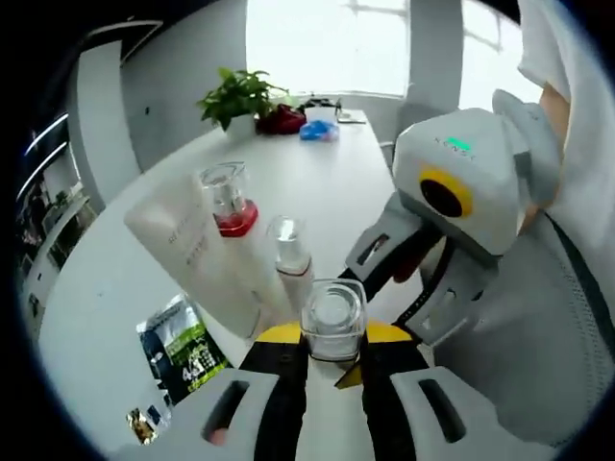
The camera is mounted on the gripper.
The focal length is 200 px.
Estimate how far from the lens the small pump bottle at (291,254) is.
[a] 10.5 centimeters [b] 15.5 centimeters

b

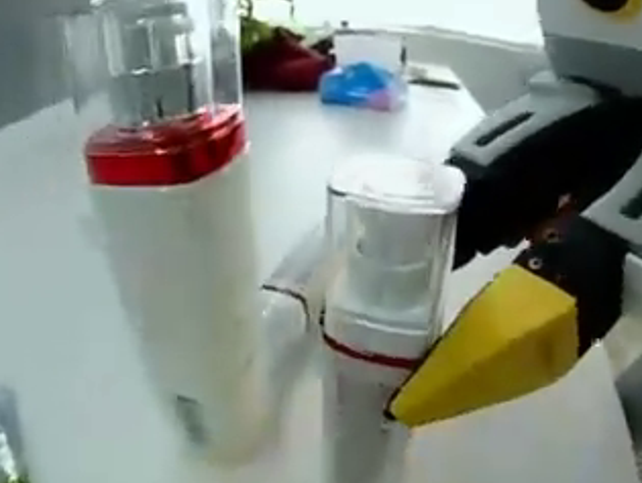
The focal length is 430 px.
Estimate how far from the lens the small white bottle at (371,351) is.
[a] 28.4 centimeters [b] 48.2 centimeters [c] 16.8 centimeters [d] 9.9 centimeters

d

